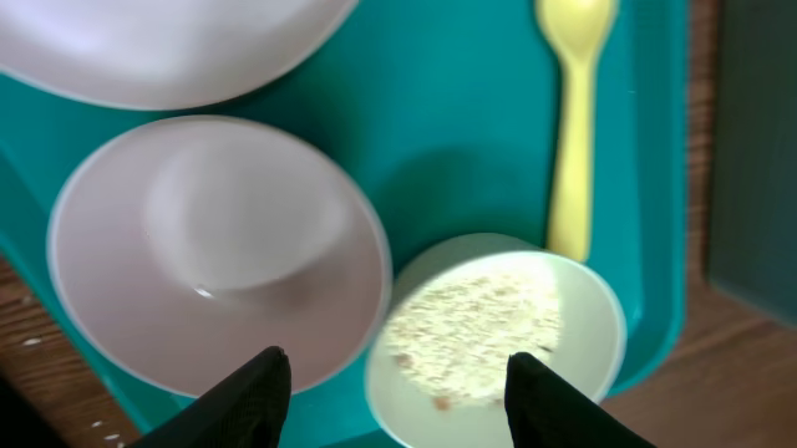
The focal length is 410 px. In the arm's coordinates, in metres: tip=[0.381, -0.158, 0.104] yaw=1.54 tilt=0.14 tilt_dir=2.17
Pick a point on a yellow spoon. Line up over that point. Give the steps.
Yellow spoon: at (577, 20)
Going straight down, the gripper lands at: (377, 237)
Error right in the image ≈ 0.082 m
Error up in the image ≈ 0.085 m
Image right, in the arm's axes = (cos(yaw), sin(yaw)) = (cos(1.54), sin(1.54)) = (0.031, 1.000)
Image up, in the arm's axes = (-sin(yaw), cos(yaw)) = (-1.000, 0.031)
Move = error right · image right + error up · image up = 0.082 · (0.031, 1.000) + 0.085 · (-1.000, 0.031) = (-0.082, 0.085) m
New position = tip + move = (0.381, -0.158) + (-0.082, 0.085) = (0.299, -0.073) m
Length of the move = √((-0.082)² + 0.085²) = 0.118 m
Lined up already (within 0.02 m)? 0.118 ≥ 0.02, so no
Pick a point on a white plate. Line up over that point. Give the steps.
White plate: at (151, 55)
Going straight down, the gripper lands at: (377, 237)
Error right in the image ≈ -0.087 m
Error up in the image ≈ 0.070 m
Image right, in the arm's axes = (cos(yaw), sin(yaw)) = (cos(1.54), sin(1.54)) = (0.031, 1.000)
Image up, in the arm's axes = (-sin(yaw), cos(yaw)) = (-1.000, 0.031)
Move = error right · image right + error up · image up = -0.087 · (0.031, 1.000) + 0.070 · (-1.000, 0.031) = (-0.073, -0.085) m
New position = tip + move = (0.381, -0.158) + (-0.073, -0.085) = (0.308, -0.243) m
Length of the move = √((-0.073)² + (-0.085)²) = 0.112 m
Lined up already (within 0.02 m)? 0.112 ≥ 0.02, so no
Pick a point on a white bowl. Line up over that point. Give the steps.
White bowl: at (219, 255)
Going straight down, the gripper lands at: (377, 237)
Error right in the image ≈ -0.074 m
Error up in the image ≈ -0.017 m
Image right, in the arm's axes = (cos(yaw), sin(yaw)) = (cos(1.54), sin(1.54)) = (0.031, 1.000)
Image up, in the arm's axes = (-sin(yaw), cos(yaw)) = (-1.000, 0.031)
Move = error right · image right + error up · image up = -0.074 · (0.031, 1.000) + (-0.017) · (-1.000, 0.031) = (0.015, -0.075) m
New position = tip + move = (0.381, -0.158) + (0.015, -0.075) = (0.396, -0.233) m
Length of the move = √(0.015² + (-0.075)²) = 0.076 m
Lined up already (within 0.02 m)? 0.076 ≥ 0.02, so no
